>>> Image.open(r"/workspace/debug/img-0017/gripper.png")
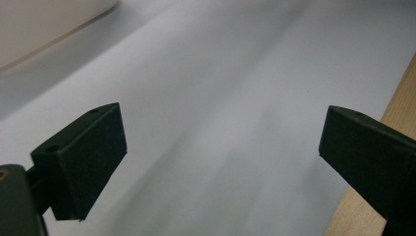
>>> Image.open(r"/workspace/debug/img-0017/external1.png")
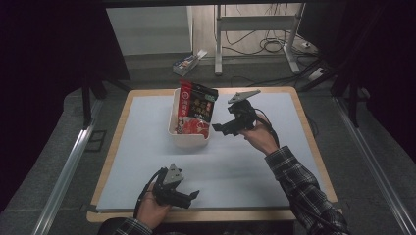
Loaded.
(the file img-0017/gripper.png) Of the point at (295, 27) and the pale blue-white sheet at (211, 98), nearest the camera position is the pale blue-white sheet at (211, 98).
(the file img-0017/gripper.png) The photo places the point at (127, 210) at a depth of 11.3 centimetres.
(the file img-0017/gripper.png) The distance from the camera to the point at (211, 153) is 13.0 centimetres.
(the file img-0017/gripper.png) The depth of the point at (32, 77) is 15.5 centimetres.
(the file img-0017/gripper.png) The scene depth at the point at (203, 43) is 17.7 centimetres.
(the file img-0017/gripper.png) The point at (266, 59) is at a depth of 17.0 centimetres.
